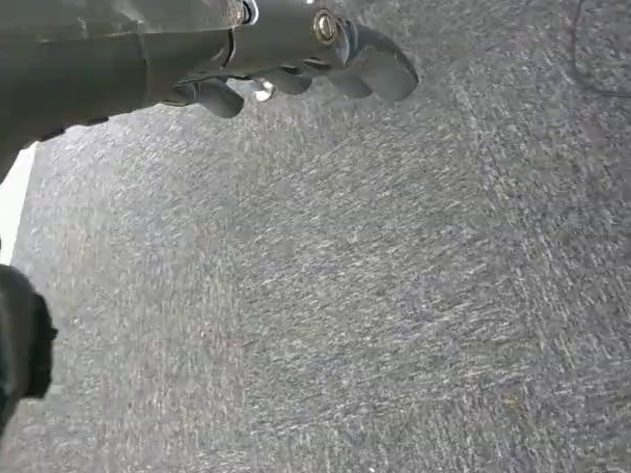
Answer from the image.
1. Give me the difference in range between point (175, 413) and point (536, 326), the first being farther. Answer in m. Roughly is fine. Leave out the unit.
0.37
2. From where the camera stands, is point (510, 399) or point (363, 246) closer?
point (510, 399)
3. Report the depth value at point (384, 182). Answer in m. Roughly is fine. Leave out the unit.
0.76
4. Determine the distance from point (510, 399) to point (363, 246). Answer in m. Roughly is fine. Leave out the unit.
0.32
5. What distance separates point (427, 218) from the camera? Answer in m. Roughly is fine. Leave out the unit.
0.70
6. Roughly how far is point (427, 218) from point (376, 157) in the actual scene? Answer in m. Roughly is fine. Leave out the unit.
0.16
